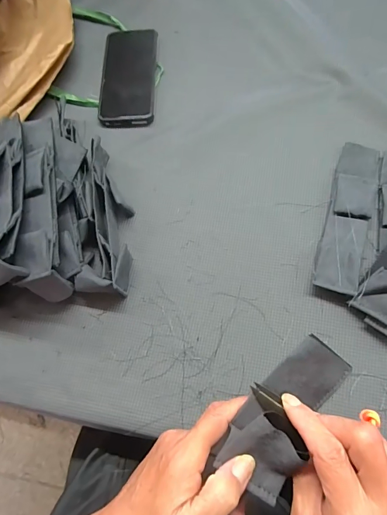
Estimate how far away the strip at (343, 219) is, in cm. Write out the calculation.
Opposite edges: (370, 148), (336, 293)
True size across the view: about 17.4 cm
Size in the image = sqrt((370 - 336)^2 + (293 - 148)^2) = 149 px
Focal length: about 340 px
Depth = focal length * true size / size in the image = 340 * 17.4 / 149 = 39.7 cm
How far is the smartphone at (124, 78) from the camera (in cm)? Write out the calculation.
Opposite edges: (130, 30), (125, 127)
True size across the view: about 13.8 cm
Size in the image = sqrt((130 - 125)^2 + (127 - 30)^2) = 97 px
Depth = focal length * true size / size in the image = 340 * 13.8 / 97 = 48.4 cm
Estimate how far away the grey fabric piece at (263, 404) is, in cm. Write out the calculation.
Opposite edges: (320, 340), (245, 514)
True size across the view: about 12.4 cm
Size in the image = sqrt((320 - 245)^2 + (514 - 340)^2) = 189 px
Depth = focal length * true size / size in the image = 340 * 12.4 / 189 = 22.3 cm
